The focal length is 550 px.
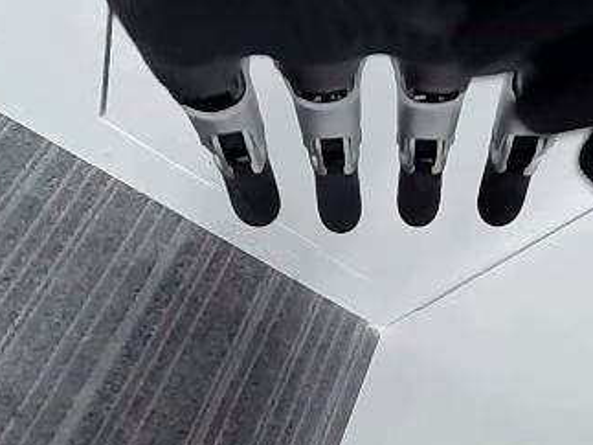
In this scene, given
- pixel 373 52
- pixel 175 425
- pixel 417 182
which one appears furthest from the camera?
pixel 175 425

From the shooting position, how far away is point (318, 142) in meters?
0.14

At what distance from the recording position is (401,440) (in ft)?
1.68

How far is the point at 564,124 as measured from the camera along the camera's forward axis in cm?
7.4

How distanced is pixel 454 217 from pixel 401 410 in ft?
0.71

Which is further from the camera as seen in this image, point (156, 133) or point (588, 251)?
point (156, 133)

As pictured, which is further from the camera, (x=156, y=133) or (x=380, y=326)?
(x=380, y=326)

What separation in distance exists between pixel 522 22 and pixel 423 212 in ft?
0.35

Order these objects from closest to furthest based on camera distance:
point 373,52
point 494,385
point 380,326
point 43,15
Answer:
1. point 373,52
2. point 494,385
3. point 43,15
4. point 380,326

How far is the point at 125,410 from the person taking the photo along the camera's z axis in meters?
0.61

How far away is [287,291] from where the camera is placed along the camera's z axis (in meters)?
0.71

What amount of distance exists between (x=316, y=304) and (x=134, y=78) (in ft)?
1.08

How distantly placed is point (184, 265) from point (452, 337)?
327mm

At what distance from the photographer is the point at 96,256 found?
658mm

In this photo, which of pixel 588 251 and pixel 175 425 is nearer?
pixel 588 251

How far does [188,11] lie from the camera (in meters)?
0.08

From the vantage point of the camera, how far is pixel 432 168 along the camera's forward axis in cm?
16.4

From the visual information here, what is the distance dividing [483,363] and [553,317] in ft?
0.28

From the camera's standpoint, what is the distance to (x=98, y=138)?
25.52 inches

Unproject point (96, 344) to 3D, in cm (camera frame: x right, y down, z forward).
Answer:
(-20.8, 13.0, 62.4)

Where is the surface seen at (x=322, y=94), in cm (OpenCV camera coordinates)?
(0.6, -2.7, 12.1)

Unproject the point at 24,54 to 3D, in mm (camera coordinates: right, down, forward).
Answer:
(-241, -150, 583)

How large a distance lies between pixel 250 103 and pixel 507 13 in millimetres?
61
